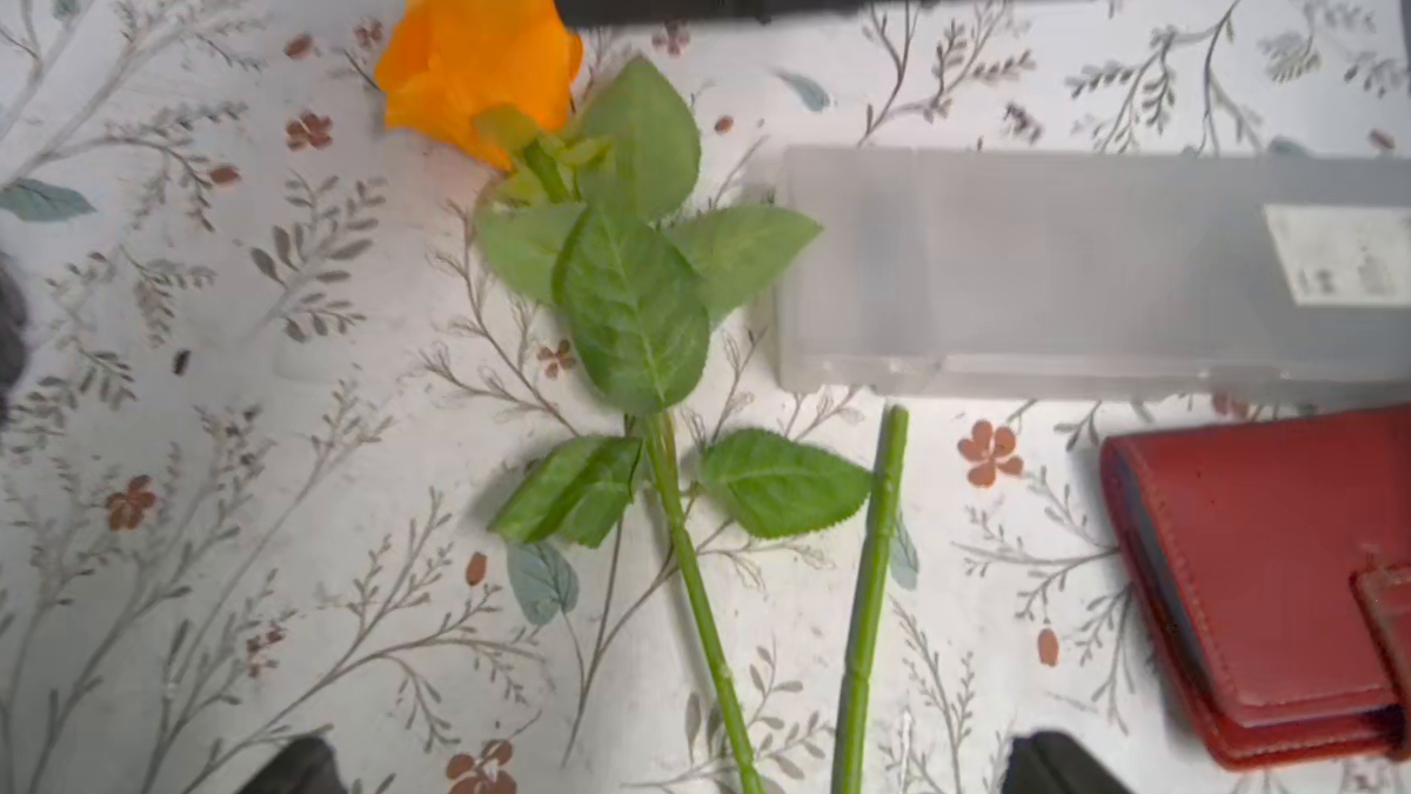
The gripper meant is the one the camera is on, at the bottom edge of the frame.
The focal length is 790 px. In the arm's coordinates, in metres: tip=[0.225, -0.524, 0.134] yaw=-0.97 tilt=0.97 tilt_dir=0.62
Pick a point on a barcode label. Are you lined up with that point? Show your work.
Barcode label: pixel (1375, 252)
Where the gripper would land if lowered vertically: (676, 784)
Offset right in the image ~ 0.201 m
Offset up in the image ~ 0.125 m
Image right, in the arm's axes = (cos(yaw), sin(yaw)) = (cos(-0.97), sin(-0.97)) = (0.565, -0.825)
Image up, in the arm's axes = (-sin(yaw), cos(yaw)) = (0.825, 0.565)
Move = offset right * image right + offset up * image up = 0.201 * (0.565, -0.825) + 0.125 * (0.825, 0.565) = (0.217, -0.095) m
Goal = tip + move = (0.225, -0.524) + (0.217, -0.095) = (0.442, -0.619) m
Distance to move = sqrt(0.217**2 + (-0.095)**2) = 0.237 m
Lined up (within 0.02 m)? 0.237 >= 0.02, so no
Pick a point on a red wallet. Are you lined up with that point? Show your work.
Red wallet: pixel (1363, 575)
Where the gripper would land if lowered vertically: (676, 784)
Offset right in the image ~ 0.167 m
Offset up in the image ~ 0.042 m
Image right, in the arm's axes = (cos(yaw), sin(yaw)) = (cos(-0.97), sin(-0.97)) = (0.565, -0.825)
Image up, in the arm's axes = (-sin(yaw), cos(yaw)) = (0.825, 0.565)
Move = offset right * image right + offset up * image up = 0.167 * (0.565, -0.825) + 0.042 * (0.825, 0.565) = (0.129, -0.114) m
Goal = tip + move = (0.225, -0.524) + (0.129, -0.114) = (0.354, -0.638) m
Distance to move = sqrt(0.129**2 + (-0.114)**2) = 0.172 m
Lined up (within 0.02 m)? 0.172 >= 0.02, so no
